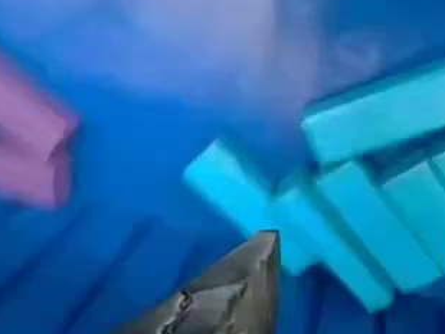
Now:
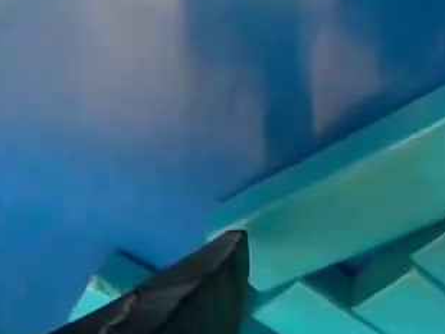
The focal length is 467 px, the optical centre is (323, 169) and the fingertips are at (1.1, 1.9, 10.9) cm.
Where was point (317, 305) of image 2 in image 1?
[357, 182]
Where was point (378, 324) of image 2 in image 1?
[394, 200]
